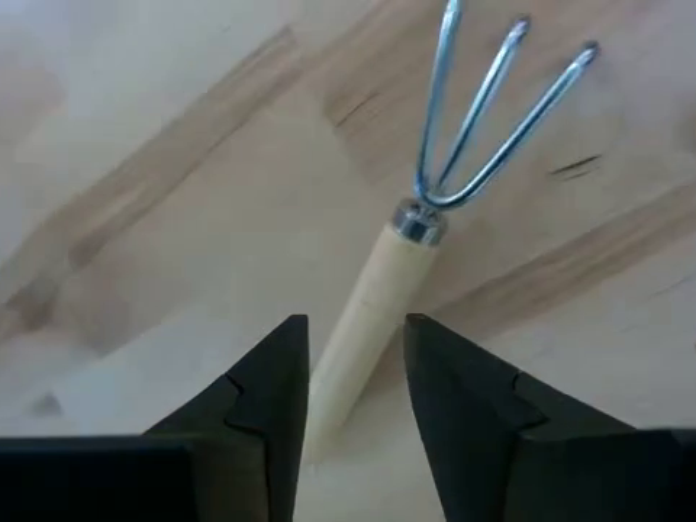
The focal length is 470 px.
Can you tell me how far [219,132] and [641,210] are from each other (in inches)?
5.16

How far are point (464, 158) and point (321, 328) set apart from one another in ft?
0.25

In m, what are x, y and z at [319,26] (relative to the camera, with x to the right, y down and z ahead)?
(-0.009, -0.071, 0.141)

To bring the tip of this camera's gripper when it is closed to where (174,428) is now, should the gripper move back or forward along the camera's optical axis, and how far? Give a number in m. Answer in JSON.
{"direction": "back", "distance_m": 0.052}

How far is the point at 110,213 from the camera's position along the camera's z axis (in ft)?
0.58

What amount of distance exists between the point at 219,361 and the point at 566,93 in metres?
0.15

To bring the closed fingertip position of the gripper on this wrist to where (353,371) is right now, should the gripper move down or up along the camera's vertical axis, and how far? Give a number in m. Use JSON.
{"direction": "down", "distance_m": 0.019}

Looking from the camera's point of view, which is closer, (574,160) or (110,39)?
(574,160)

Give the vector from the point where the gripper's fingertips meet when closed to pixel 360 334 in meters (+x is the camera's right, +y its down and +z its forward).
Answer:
(0.000, 0.006, 0.042)

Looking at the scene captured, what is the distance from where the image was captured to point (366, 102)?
0.14 metres

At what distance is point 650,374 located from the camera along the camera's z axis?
5.82 inches

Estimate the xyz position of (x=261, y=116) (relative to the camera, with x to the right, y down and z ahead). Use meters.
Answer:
(-0.028, -0.047, 0.153)

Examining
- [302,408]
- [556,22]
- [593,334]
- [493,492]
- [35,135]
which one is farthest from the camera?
[35,135]

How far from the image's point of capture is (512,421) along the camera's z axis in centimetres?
6.3

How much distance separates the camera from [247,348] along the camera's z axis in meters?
0.18

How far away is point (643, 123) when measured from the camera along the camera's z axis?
130 millimetres

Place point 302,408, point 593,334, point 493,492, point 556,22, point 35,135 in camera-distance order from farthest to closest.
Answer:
1. point 35,135
2. point 593,334
3. point 556,22
4. point 302,408
5. point 493,492

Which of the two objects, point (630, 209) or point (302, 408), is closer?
point (302, 408)

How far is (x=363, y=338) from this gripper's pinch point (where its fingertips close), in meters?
0.04

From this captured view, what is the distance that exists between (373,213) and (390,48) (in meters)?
0.05

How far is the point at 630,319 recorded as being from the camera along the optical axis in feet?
0.47

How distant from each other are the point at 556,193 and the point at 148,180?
0.450 ft

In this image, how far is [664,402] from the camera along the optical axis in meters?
0.15

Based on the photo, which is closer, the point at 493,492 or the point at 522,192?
the point at 493,492

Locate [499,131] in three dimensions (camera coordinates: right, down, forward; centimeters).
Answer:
(4.3, -3.7, 13.8)

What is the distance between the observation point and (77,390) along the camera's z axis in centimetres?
20.7

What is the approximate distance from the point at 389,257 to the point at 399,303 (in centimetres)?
1.5
